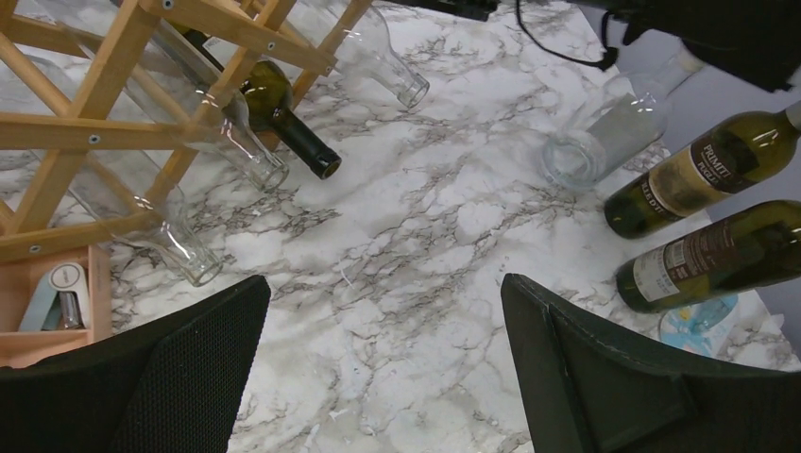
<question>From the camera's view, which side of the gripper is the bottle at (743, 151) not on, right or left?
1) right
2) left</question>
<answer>2) left</answer>
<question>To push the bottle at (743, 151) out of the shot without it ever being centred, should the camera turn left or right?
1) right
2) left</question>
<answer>2) left</answer>
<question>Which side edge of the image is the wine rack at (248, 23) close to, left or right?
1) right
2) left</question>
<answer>2) left</answer>
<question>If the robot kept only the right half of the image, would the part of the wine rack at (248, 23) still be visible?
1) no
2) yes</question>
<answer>1) no</answer>
